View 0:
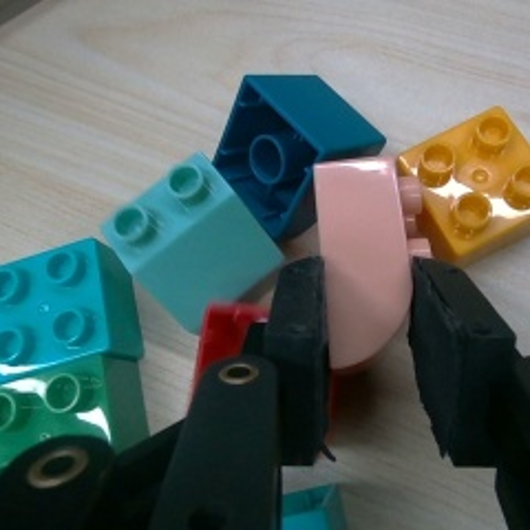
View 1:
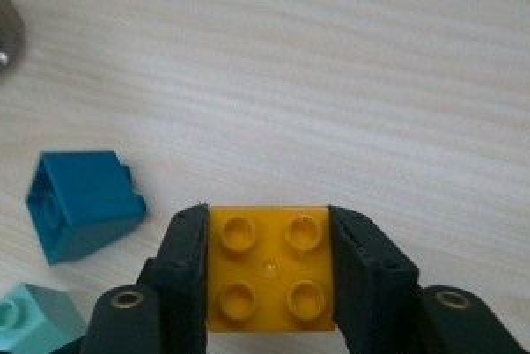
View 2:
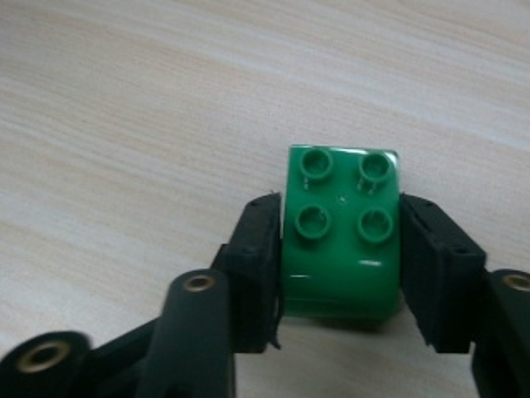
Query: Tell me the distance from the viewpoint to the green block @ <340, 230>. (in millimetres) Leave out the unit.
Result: 88
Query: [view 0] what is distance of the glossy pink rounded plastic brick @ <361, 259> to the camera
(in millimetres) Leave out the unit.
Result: 93
